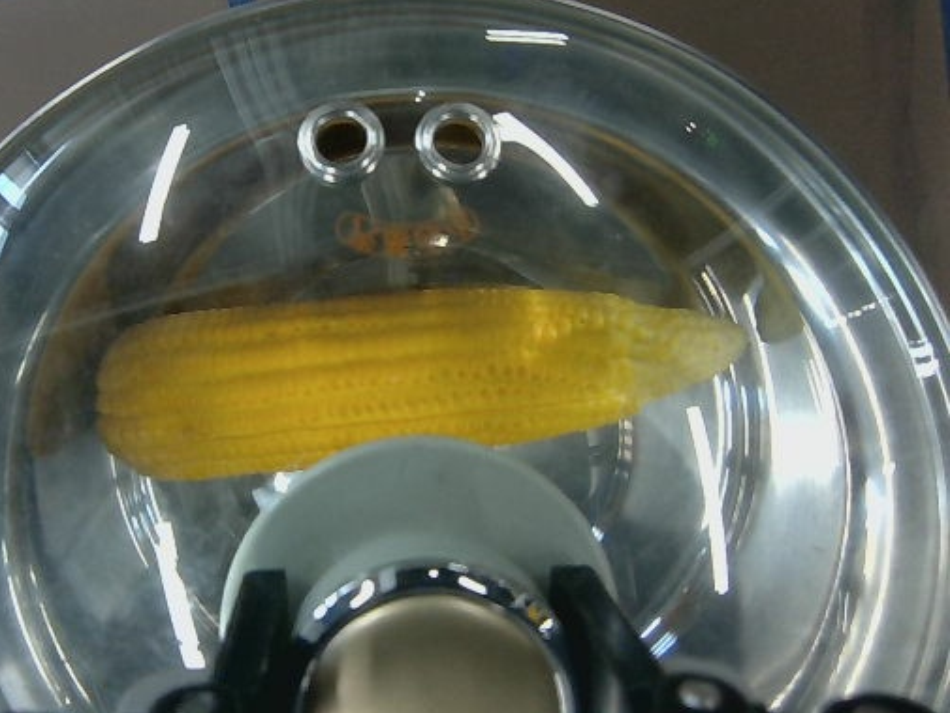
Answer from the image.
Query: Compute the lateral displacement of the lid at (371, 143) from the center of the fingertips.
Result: left: 8 mm
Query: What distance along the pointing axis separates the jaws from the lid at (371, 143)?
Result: 57 mm
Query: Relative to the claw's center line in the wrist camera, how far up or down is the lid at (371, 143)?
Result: up: 90 mm
